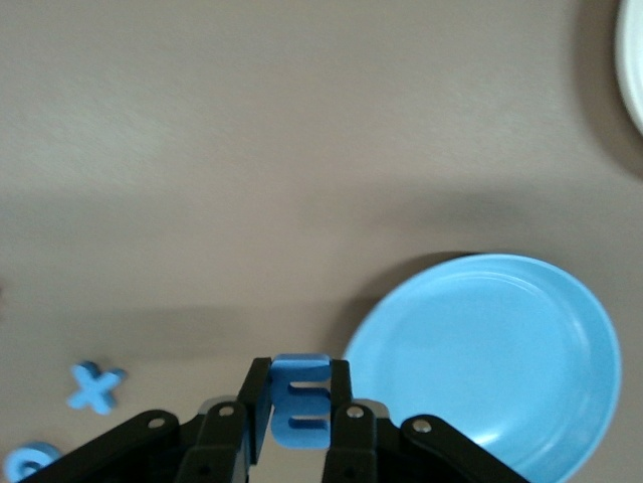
Query: Any idea how far the rounded blue letter at 31,463 is from pixel 70,171?
A) 0.916 m
B) 0.204 m
C) 0.432 m
D) 0.096 m
Result: B) 0.204 m
Query: Distance of the rounded blue letter at 31,463 from the lens?
A) 0.542 m
B) 0.268 m
C) 0.133 m
D) 0.066 m
Result: B) 0.268 m
Query: Guess how far pixel 195,175 is from the lens.
A) 0.068 m
B) 0.160 m
C) 0.104 m
D) 0.245 m
Result: D) 0.245 m
Query: Please report the distance between the lens and pixel 39,293.
A) 0.251 m
B) 0.435 m
Result: A) 0.251 m
Query: Depth to pixel 224,82, please.
A) 2.417 m
B) 0.236 m
C) 0.512 m
D) 1.113 m
Result: B) 0.236 m
